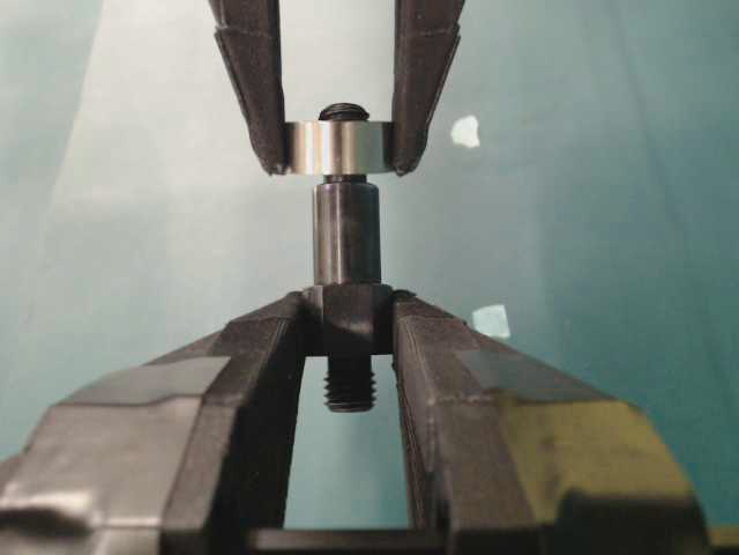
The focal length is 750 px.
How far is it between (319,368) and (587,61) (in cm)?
14.0

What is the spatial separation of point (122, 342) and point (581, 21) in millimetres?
196

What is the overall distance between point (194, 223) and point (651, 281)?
0.520 ft

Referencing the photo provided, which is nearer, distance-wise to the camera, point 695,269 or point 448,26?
point 448,26

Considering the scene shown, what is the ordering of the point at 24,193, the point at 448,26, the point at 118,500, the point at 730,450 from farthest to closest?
1. the point at 24,193
2. the point at 730,450
3. the point at 448,26
4. the point at 118,500

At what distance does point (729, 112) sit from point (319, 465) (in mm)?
172

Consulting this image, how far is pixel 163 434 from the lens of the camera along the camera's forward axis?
0.238 feet

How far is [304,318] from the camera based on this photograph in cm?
15.4

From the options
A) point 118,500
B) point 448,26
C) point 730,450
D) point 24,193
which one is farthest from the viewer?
point 24,193

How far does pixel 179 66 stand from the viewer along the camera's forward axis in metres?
0.306

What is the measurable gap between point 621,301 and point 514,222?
0.139 feet

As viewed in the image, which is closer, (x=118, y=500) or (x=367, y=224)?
(x=118, y=500)

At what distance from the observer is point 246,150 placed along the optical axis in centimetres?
28.4

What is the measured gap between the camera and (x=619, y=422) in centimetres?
7.4

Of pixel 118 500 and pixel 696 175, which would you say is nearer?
pixel 118 500

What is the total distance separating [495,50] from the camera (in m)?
0.272

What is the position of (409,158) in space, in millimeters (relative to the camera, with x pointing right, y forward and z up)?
(9, 159, 27)

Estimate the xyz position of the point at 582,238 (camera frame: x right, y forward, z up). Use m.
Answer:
(0.070, 0.242, 0.016)

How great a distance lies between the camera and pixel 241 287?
260mm

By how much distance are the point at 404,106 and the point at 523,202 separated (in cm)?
10.6

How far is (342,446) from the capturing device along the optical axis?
23.4cm

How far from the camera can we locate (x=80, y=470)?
2.68 inches

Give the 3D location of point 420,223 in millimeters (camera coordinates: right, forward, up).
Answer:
(19, 256, 22)
